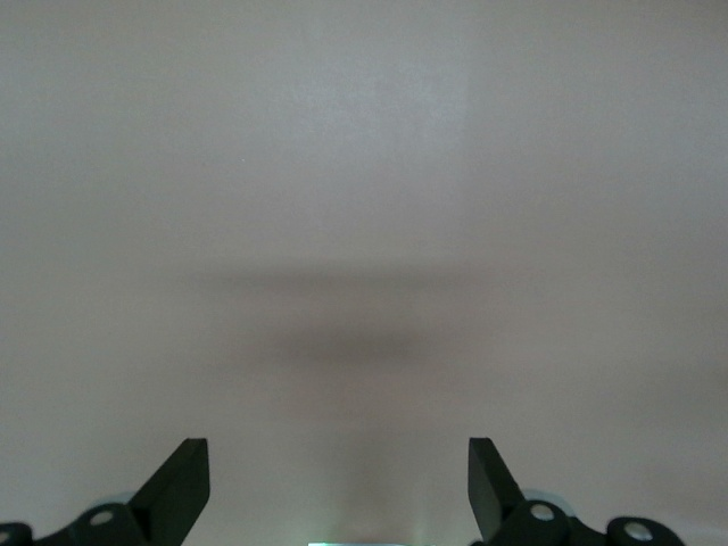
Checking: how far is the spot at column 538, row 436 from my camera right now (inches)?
Around 24.8 inches.
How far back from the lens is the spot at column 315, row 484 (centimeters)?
The camera is 64.0 centimeters from the spot at column 315, row 484.
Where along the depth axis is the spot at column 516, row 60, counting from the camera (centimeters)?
The spot at column 516, row 60 sits about 51.4 centimeters away.
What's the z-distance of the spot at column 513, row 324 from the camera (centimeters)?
Maybe 59.0 centimeters.
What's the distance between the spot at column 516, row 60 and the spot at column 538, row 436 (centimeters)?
Around 50.2 centimeters.
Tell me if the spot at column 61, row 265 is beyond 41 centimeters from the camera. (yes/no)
Yes
